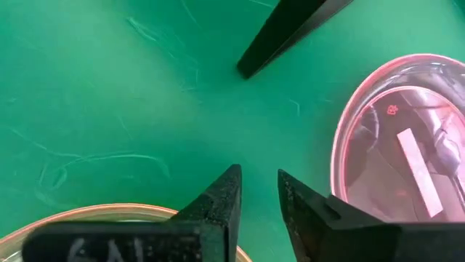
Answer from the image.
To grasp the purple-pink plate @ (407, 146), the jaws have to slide right.
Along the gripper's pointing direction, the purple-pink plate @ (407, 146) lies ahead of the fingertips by 0.04m.
